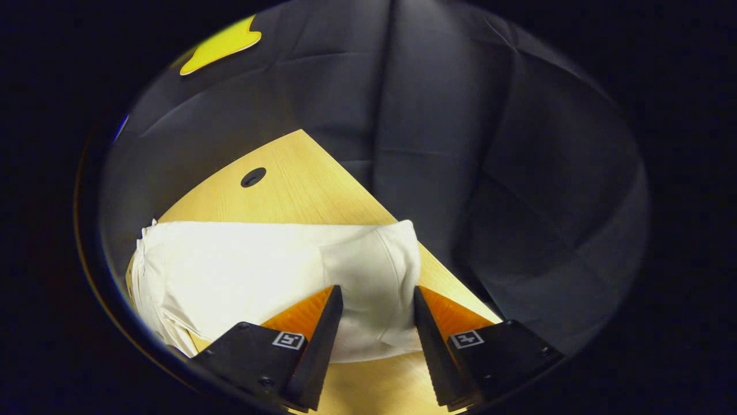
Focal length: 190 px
Now find how far point x=497, y=276 is from point x=452, y=305. Report lengths in millimeters. Digits only.
Answer:
433
what is distance of the bench @ x=305, y=184 to the camera
Report lengths in millimeters. Digits only.
Answer:
241
Let me know the depth of point x=345, y=73. Report lengths in millimeters. Digits only.
Answer:
286
Find which of point x=452, y=305 and point x=491, y=181 lies farther from the camera.
Answer:
point x=491, y=181
How far from the camera would you say point x=497, y=276 is (millimeters)? Digits only.
Answer:
389
Let me check the distance from point x=345, y=73 to the bench @ x=305, y=184. Report lengths in millimeters. Digits only.
Answer:
300
Point x=385, y=91 and point x=310, y=204: distance (millimeters)? Digits only.
Answer:
298
Estimate how far point x=422, y=124 lies from point x=491, y=181 in the physical scene. Report lengths in millimeters. Digits only.
Answer:
202
